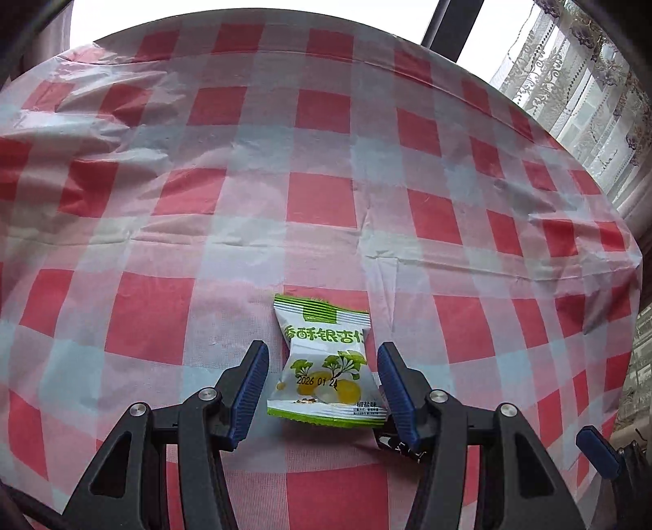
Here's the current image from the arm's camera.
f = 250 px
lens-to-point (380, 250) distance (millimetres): 189
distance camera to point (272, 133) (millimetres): 208
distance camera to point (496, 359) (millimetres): 163
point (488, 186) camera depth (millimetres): 250
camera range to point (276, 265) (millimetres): 163
